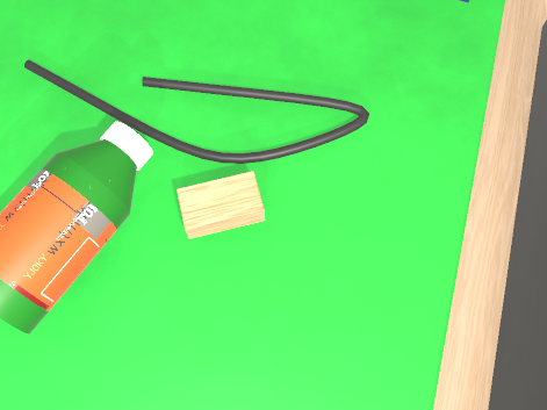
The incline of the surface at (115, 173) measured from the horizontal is 52 degrees.
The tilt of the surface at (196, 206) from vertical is 90 degrees.
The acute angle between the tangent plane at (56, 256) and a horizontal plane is 51 degrees.
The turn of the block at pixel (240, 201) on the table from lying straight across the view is 15 degrees.
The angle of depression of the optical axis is 68 degrees.
